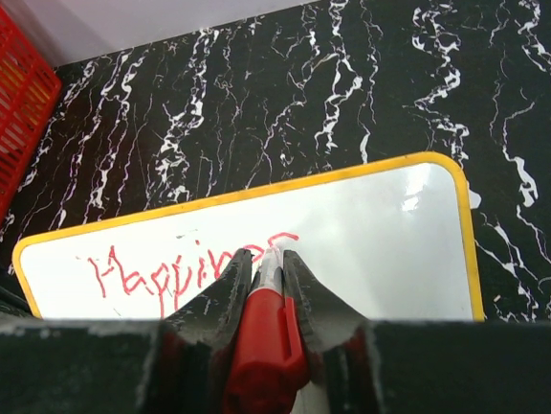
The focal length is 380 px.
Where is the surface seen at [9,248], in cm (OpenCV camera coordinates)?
(-36.7, 5.7, 50.8)

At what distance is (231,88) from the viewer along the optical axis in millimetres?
523

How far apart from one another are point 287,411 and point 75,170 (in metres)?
0.569

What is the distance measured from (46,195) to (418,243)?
0.530 metres

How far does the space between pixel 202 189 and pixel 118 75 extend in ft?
1.058

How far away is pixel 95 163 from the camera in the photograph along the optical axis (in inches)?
21.20

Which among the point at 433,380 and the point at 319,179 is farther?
the point at 319,179

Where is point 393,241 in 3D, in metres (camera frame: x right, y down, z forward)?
(0.067, 0.019, 0.212)

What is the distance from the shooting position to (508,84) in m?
0.389

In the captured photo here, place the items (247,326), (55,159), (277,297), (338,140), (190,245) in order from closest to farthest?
(247,326) < (277,297) < (190,245) < (338,140) < (55,159)

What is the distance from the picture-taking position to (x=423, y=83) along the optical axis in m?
0.424

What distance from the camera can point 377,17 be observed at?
50.0cm

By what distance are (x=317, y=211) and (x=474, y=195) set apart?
20.4 centimetres

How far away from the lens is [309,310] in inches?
3.36

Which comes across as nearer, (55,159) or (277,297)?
(277,297)

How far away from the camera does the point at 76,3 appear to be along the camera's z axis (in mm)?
592

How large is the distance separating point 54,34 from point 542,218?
0.763m

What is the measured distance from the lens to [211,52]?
1.900 feet

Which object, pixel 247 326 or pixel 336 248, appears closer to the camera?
pixel 247 326

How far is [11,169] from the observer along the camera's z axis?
21.81 inches

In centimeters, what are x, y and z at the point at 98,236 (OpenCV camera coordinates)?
(-11.6, 1.9, 24.3)

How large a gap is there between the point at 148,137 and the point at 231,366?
1.665 ft

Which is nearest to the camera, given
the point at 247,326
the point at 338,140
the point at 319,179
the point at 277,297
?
the point at 247,326
